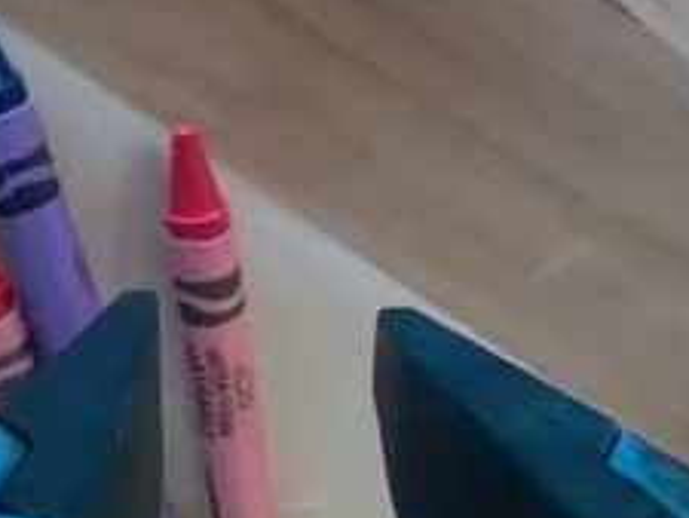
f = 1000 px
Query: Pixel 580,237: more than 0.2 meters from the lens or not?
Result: No.
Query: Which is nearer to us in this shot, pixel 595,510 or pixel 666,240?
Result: Pixel 595,510.
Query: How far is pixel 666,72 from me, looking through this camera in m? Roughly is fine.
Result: Around 0.13 meters.
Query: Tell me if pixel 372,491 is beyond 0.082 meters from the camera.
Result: Yes.
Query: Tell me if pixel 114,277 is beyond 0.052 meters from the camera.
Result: Yes.
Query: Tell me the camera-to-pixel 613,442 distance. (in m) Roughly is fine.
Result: Around 0.08 meters.
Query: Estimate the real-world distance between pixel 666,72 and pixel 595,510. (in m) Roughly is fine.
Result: Around 0.08 meters.
